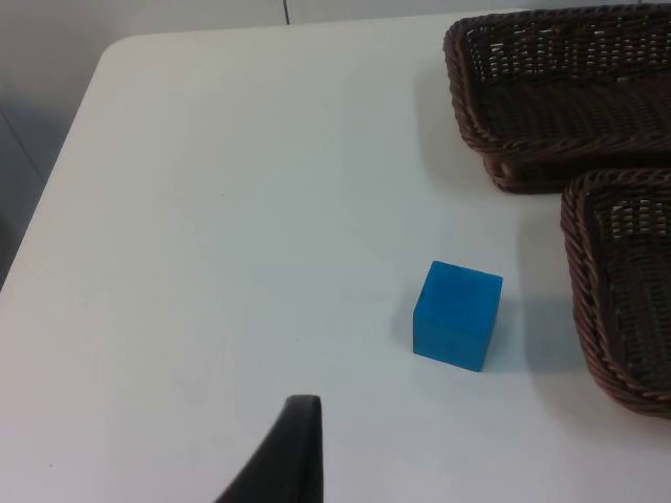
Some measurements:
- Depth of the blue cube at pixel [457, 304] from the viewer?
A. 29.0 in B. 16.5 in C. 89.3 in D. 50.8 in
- B.
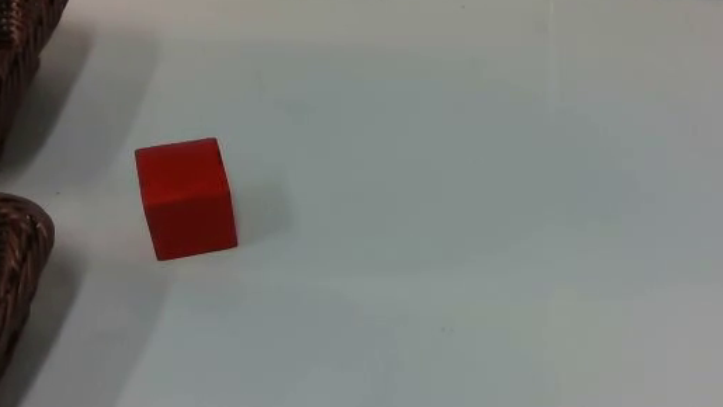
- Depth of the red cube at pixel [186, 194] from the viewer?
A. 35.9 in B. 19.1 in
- B.
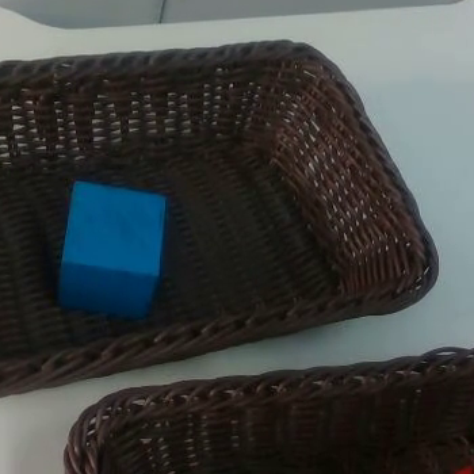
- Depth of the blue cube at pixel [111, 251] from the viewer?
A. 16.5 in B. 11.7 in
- A.
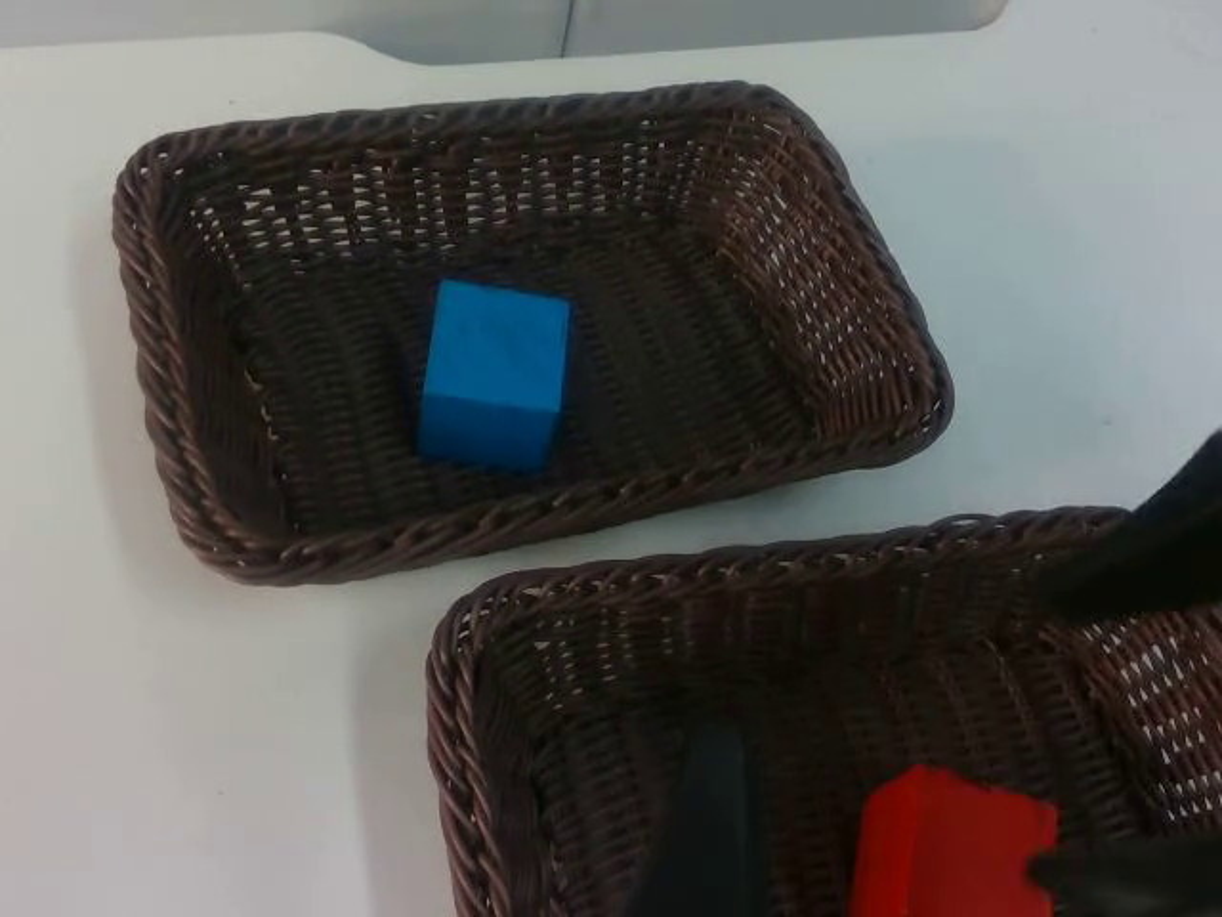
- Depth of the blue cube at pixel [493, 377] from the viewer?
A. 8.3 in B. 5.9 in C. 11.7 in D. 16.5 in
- D.
